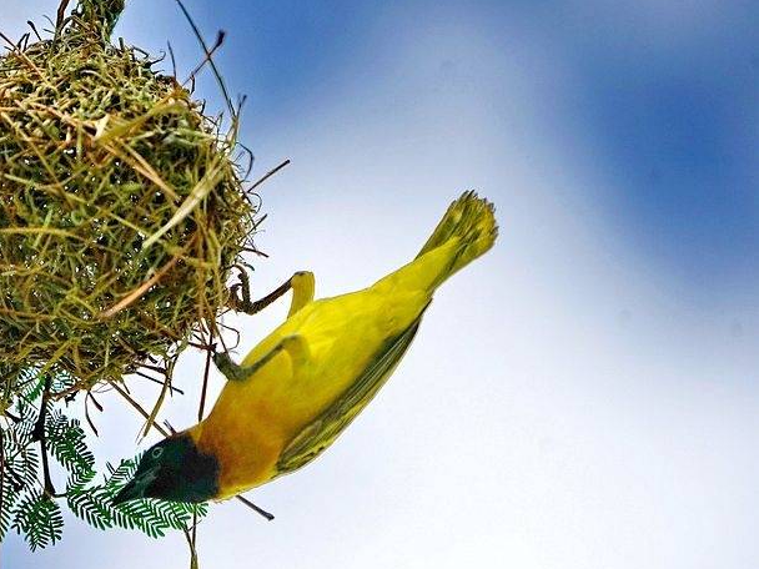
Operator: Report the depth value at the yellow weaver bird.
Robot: 47.9 cm
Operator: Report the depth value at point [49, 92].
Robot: 43.5 cm
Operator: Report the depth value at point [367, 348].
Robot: 48.4 cm
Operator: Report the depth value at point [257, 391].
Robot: 47.9 cm
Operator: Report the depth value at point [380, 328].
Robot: 48.5 cm
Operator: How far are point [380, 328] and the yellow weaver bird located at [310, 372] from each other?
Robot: 2.4 cm
